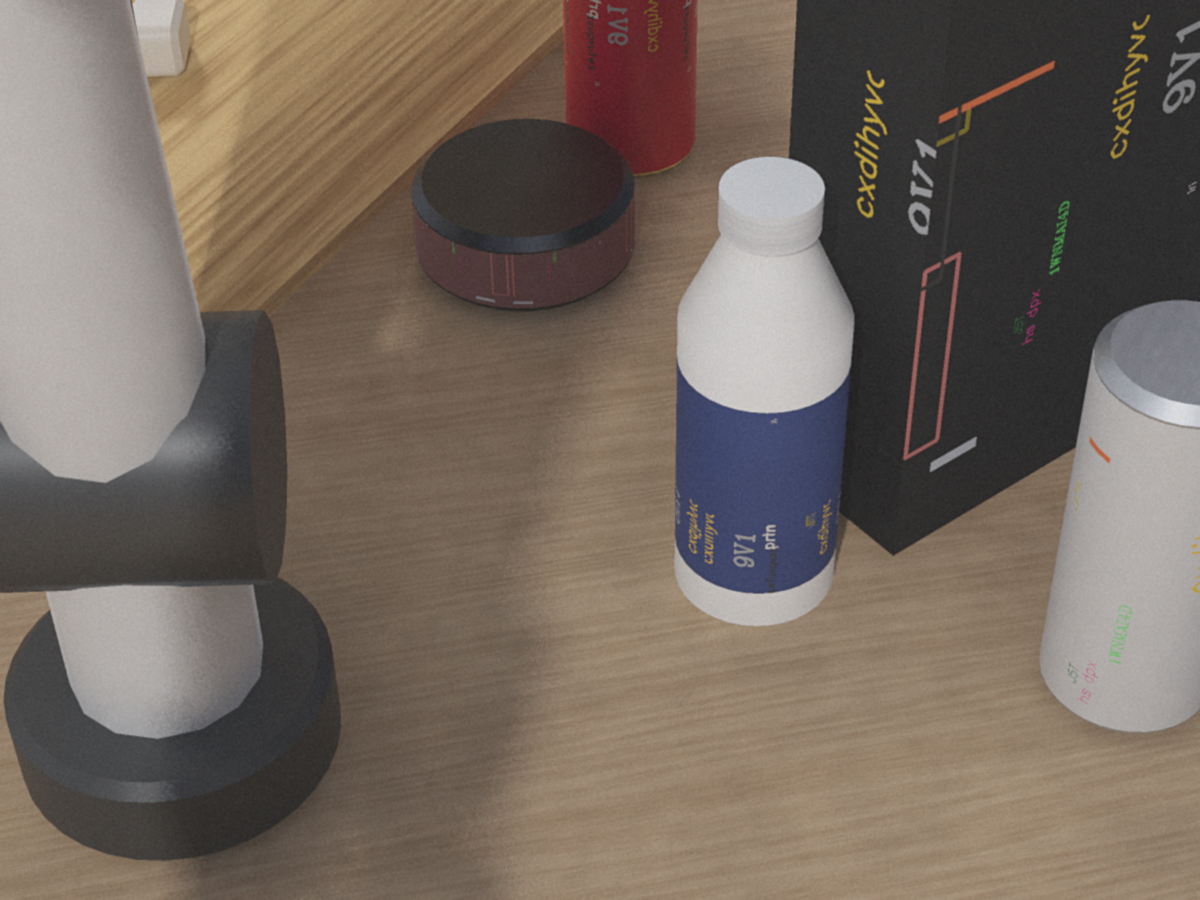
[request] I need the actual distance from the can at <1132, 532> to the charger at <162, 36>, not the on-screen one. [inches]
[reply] 19.4 inches
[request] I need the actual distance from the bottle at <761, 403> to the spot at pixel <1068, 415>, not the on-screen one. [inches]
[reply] 6.2 inches
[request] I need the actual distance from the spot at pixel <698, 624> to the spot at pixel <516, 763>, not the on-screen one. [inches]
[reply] 3.2 inches
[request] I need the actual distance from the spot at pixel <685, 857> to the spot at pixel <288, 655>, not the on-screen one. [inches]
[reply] 5.2 inches
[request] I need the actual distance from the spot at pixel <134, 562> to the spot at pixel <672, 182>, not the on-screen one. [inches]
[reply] 14.8 inches
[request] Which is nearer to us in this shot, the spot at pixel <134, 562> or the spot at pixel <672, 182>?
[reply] The spot at pixel <134, 562>
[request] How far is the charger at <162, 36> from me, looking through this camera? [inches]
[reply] 36.6 inches
